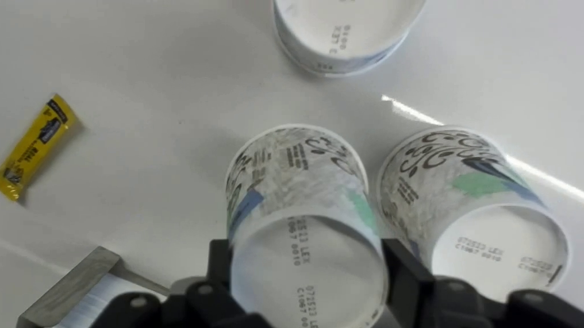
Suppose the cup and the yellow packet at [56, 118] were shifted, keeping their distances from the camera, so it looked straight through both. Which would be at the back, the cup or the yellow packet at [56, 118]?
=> the yellow packet
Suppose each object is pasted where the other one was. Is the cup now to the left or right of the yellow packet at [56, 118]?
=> left
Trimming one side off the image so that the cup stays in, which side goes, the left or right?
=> left
